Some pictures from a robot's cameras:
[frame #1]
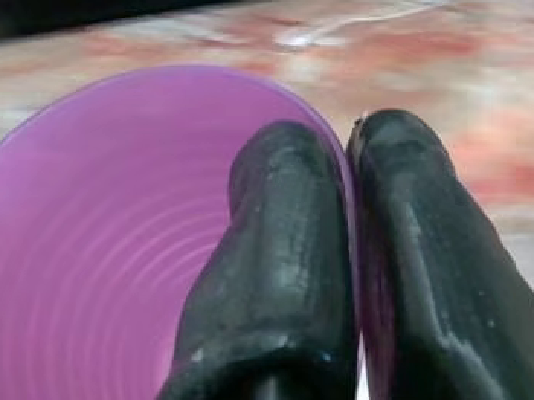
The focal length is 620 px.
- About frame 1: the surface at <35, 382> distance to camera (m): 0.116
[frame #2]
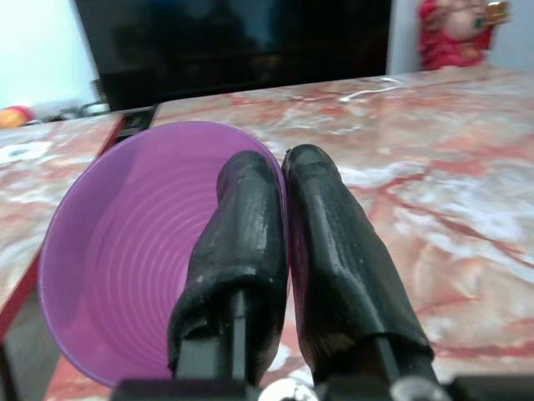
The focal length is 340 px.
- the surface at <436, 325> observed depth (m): 0.229
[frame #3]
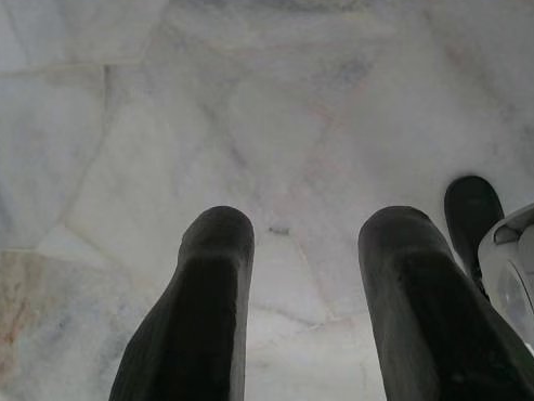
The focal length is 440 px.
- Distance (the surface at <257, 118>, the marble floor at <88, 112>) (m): 0.285
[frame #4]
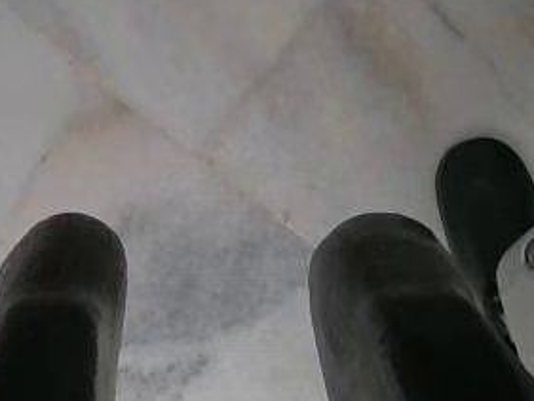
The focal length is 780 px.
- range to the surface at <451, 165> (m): 0.609
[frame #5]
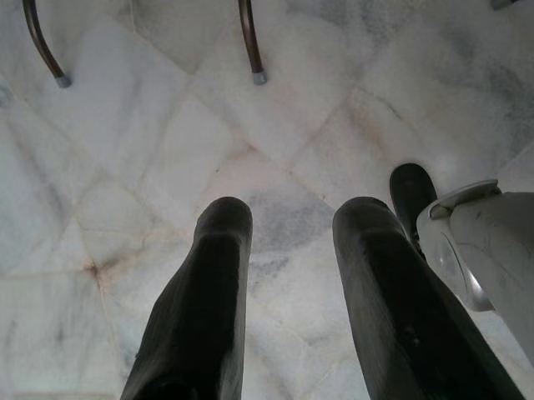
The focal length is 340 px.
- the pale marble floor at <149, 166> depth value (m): 0.694
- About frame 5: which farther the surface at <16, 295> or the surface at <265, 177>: surface at <16, 295>
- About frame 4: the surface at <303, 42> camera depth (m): 0.619
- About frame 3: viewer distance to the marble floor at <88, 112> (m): 0.720
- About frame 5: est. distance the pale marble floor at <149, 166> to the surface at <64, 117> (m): 0.235
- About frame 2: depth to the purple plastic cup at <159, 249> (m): 0.126
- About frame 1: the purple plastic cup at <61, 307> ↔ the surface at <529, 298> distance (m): 0.091
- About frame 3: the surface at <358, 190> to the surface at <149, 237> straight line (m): 0.333
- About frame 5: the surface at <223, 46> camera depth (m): 0.634
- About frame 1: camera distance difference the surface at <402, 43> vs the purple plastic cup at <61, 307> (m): 0.445
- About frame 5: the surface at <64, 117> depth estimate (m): 0.739
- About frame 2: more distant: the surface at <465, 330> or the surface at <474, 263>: surface at <474, 263>
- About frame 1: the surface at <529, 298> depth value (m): 0.068
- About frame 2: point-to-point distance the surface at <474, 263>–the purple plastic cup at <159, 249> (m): 0.259
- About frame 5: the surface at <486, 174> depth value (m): 0.561
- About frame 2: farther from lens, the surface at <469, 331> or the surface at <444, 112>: surface at <444, 112>
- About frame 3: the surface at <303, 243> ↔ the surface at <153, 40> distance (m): 0.379
